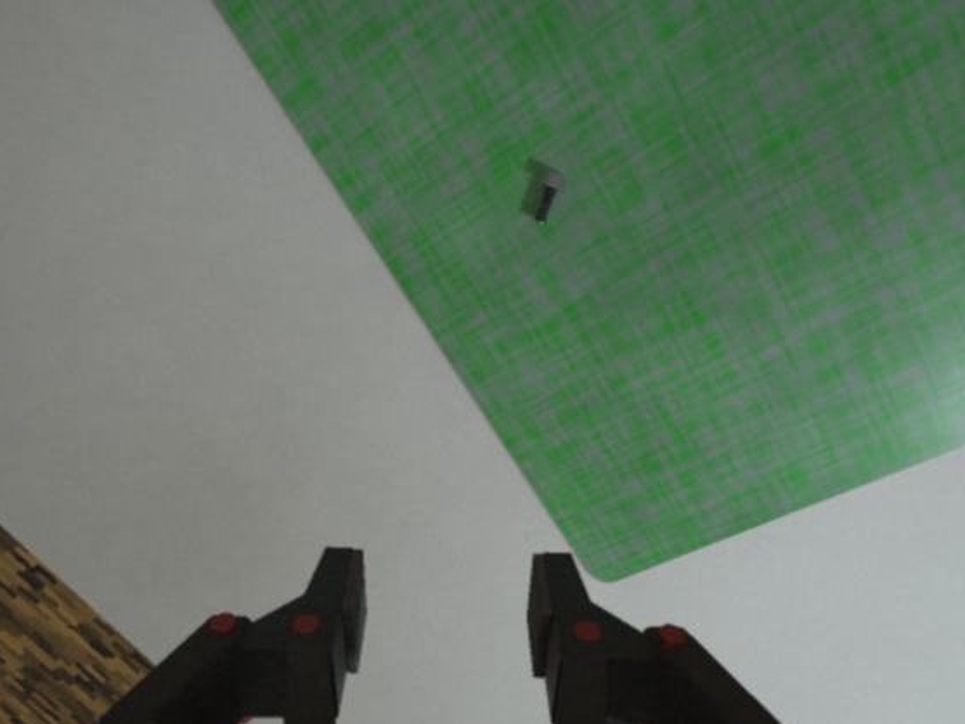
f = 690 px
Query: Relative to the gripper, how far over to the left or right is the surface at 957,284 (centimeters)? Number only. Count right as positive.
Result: 23.0
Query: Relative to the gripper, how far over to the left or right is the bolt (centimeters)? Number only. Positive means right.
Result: 4.5
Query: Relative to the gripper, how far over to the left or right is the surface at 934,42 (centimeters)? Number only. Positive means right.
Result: 19.4
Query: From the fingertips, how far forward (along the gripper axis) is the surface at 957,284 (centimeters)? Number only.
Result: 19.6
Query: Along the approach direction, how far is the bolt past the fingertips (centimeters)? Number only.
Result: 22.0
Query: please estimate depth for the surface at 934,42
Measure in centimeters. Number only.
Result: 28.0
